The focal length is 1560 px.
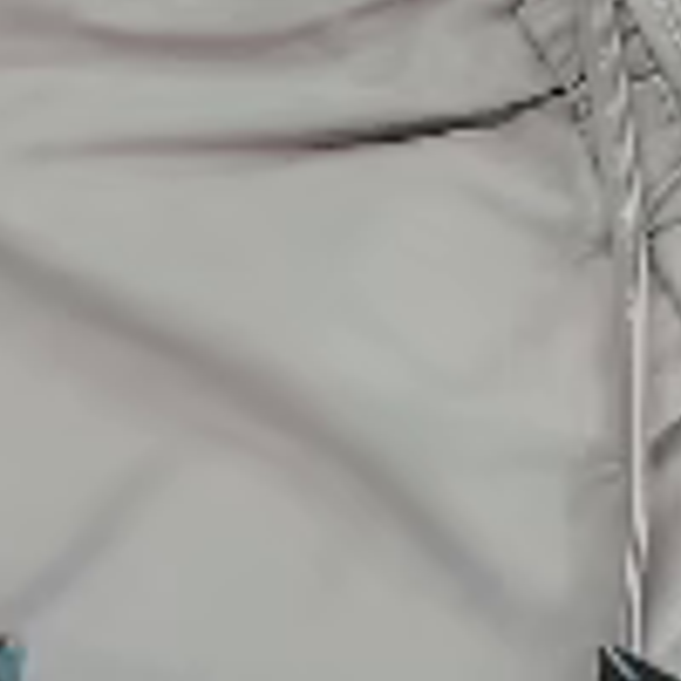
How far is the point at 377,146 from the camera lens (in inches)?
12.50

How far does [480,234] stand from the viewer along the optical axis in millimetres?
312

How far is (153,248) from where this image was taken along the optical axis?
0.330m

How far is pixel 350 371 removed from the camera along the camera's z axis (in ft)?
1.050

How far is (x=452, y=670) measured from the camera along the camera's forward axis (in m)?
0.317

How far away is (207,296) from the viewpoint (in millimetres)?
327

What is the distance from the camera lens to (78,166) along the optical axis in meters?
0.333

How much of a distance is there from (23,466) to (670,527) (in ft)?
0.457

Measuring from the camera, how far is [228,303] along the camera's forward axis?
0.326 metres

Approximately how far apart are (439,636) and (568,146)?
0.332ft

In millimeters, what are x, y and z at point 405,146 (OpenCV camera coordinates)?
(13, -38, 315)

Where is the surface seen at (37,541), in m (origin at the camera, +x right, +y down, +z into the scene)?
(-0.067, 0.044, 0.341)

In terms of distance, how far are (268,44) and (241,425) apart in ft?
0.254

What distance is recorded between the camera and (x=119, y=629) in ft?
1.106

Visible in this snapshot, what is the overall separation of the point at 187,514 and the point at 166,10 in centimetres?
10.4

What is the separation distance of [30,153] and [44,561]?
0.089 m

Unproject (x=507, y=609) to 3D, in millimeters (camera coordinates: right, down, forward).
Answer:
(34, 54, 314)

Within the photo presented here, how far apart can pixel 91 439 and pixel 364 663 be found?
0.076 m
